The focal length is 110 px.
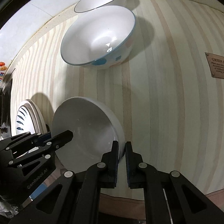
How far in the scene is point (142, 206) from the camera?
0.15m

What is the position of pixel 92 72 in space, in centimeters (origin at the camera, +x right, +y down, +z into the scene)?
(-3.5, -7.0, 18.0)

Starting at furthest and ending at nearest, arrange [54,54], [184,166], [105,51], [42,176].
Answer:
[54,54]
[105,51]
[184,166]
[42,176]

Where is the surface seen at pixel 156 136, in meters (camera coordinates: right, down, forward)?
(0.066, 0.036, 0.146)

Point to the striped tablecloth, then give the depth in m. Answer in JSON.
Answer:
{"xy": [173, 103], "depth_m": 0.135}

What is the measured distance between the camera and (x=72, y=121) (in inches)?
6.17

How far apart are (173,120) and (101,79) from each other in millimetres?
133

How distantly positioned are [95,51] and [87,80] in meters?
0.06

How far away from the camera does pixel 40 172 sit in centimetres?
6.9

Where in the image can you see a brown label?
[222,67]

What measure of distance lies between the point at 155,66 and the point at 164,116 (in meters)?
0.08

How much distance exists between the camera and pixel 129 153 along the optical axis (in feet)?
0.31

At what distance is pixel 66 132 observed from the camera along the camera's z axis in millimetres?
148

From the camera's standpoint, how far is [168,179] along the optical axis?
0.192 ft

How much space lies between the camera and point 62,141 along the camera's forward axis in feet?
0.44

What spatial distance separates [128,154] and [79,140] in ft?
0.33

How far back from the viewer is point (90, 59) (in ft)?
0.59

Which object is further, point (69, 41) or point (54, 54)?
point (54, 54)
